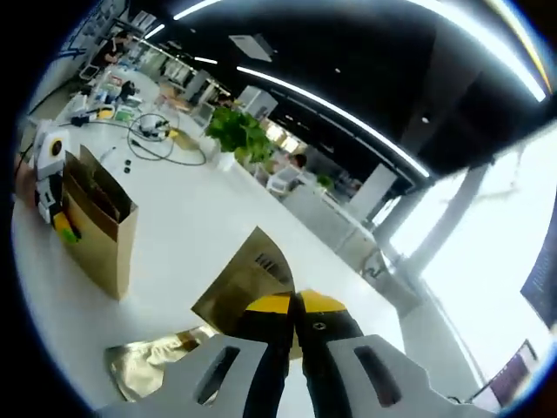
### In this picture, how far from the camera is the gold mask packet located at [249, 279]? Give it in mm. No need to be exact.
117 mm

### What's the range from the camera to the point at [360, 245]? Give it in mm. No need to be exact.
2694 mm

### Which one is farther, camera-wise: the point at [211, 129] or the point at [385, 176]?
The point at [385, 176]

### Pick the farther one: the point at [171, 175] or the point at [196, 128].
The point at [196, 128]

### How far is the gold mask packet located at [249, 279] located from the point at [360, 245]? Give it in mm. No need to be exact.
2836 mm

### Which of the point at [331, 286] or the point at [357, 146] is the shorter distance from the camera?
The point at [331, 286]

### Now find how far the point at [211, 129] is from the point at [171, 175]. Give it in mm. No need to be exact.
333 mm

